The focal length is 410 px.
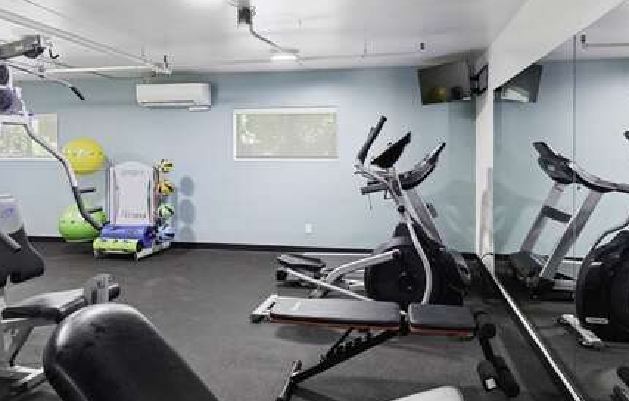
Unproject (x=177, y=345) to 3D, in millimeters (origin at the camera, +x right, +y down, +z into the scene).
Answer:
(-1011, 1053, 3119)

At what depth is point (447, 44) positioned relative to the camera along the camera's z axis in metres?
4.31

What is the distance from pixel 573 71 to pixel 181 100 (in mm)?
4684

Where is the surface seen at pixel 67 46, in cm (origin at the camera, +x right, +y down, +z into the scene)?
(-271, -170, 428)

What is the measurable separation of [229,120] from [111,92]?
1975 mm

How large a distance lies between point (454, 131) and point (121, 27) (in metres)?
4.10

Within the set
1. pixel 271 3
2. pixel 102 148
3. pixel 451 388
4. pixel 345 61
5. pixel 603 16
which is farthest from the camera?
pixel 102 148

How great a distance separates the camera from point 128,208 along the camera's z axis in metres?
5.76

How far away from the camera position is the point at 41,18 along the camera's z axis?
11.2ft

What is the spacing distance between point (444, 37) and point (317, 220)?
2.91m

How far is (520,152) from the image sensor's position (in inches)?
147

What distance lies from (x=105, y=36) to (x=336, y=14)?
97.0 inches

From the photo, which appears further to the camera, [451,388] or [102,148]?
[102,148]

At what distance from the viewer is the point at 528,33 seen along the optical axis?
2956 millimetres

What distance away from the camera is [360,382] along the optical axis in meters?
2.66

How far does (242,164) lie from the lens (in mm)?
5922

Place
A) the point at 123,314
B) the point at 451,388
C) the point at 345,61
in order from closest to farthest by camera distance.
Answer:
the point at 123,314, the point at 451,388, the point at 345,61

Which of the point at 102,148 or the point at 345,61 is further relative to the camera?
the point at 102,148

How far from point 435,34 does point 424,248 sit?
83.4 inches

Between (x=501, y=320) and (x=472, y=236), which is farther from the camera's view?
(x=472, y=236)

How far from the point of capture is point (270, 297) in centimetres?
407

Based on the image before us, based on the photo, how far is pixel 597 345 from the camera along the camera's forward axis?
2.71m

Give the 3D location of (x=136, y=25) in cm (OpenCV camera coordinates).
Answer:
(-168, -165, 366)
